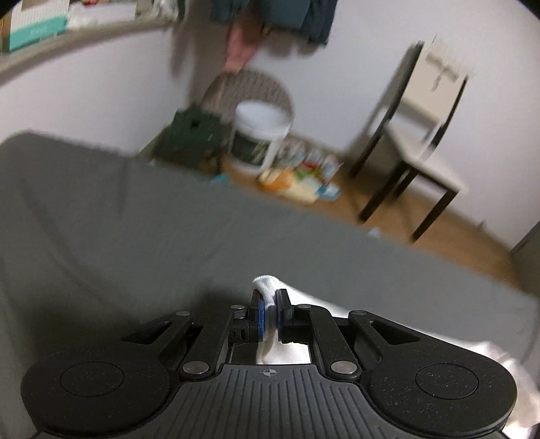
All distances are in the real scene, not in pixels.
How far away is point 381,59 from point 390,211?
817 millimetres

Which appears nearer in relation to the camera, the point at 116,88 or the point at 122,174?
the point at 122,174

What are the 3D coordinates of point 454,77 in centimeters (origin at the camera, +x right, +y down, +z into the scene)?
(90.7, -81.5, 85.4)

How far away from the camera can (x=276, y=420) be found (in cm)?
4.8

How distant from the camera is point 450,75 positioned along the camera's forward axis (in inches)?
33.63

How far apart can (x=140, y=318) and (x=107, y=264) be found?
0.06 meters

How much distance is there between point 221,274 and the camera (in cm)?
22.4

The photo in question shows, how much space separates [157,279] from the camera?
0.20 metres

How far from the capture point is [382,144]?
1.26m

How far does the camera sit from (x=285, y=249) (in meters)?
0.26

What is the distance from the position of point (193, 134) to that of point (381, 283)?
788 mm

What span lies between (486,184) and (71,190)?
6.638 ft

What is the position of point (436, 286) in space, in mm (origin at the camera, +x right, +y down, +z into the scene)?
(231, 63, 307)

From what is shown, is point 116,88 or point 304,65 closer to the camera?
point 116,88

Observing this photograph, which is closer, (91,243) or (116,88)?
(91,243)

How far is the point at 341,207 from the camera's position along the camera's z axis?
1.17 meters

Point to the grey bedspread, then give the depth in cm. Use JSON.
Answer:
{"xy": [134, 243], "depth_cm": 21.1}

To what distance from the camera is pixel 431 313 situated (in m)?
0.28
